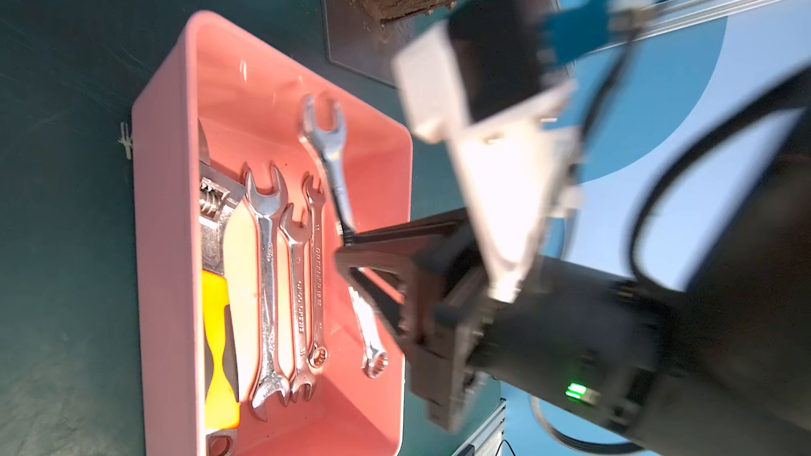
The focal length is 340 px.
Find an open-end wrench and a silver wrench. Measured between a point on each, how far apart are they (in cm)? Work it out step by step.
Open-end wrench: at (296, 233), depth ≈ 26.1 cm
Silver wrench: at (326, 143), depth ≈ 18.2 cm
Difference across the image ≈ 5.4 cm
Depth difference = 26.1 - 18.2 = 7.9 cm
Straight-line distance = √(difference across the image² + depth difference²) = √(5.4² + 7.9²) = 9.6 cm
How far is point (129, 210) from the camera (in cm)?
17.8
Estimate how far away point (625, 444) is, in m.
0.123
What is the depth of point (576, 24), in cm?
8.8
